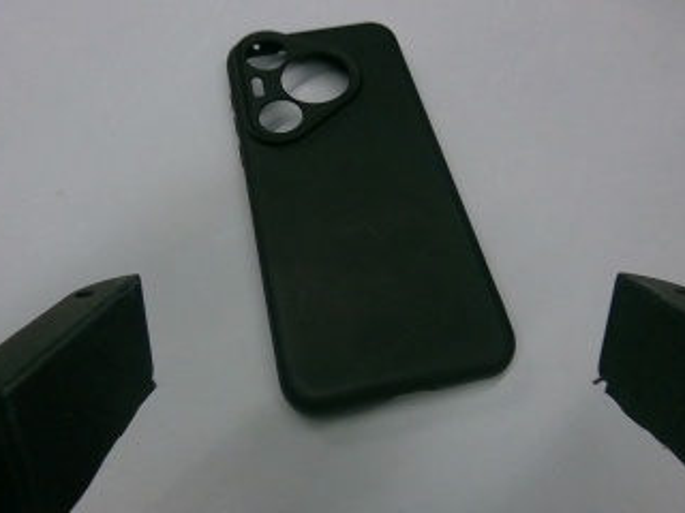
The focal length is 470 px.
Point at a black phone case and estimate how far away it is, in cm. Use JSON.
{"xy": [390, 325], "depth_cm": 15.3}
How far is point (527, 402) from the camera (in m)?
0.152
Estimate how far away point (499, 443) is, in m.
0.146
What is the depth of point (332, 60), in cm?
20.8
